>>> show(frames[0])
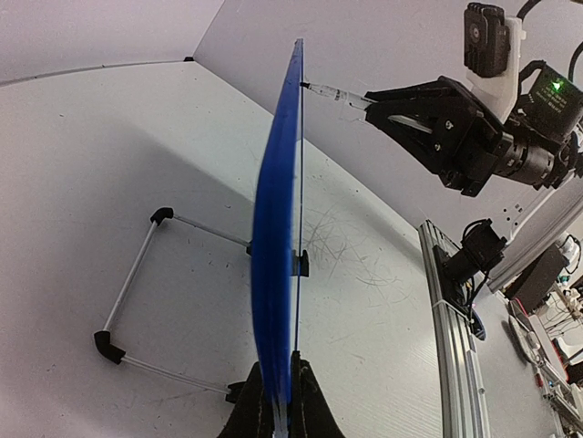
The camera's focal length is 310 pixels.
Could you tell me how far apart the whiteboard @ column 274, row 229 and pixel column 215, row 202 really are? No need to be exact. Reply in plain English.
0.32 m or so.

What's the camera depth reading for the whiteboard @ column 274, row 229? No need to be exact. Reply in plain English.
I'd say 0.05 m.

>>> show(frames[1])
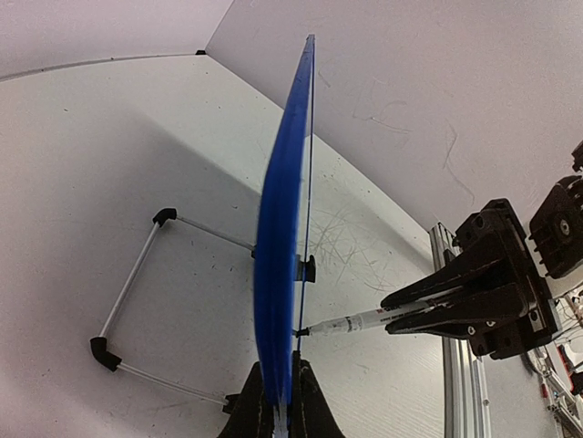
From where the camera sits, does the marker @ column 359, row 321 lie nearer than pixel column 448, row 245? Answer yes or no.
Yes

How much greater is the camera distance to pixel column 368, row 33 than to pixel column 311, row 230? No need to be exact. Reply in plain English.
Just about 0.17 m.

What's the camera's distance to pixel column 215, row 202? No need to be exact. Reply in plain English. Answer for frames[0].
I'd say 0.36 m.

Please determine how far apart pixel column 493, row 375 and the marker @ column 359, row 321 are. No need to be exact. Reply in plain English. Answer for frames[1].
Looks like 0.51 m.

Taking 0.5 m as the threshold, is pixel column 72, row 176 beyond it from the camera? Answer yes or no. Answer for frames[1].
No

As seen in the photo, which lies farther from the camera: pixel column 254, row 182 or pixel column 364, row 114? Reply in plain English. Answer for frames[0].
pixel column 364, row 114

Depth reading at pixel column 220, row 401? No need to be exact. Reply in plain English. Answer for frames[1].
Estimated at 0.20 m.

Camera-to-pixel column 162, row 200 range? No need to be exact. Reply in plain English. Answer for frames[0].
Close to 0.31 m.

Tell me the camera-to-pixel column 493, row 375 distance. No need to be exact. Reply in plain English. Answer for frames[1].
It's roughly 0.43 m from the lens.

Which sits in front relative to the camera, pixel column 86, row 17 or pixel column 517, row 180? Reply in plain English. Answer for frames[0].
Pixel column 517, row 180, by the look of it.

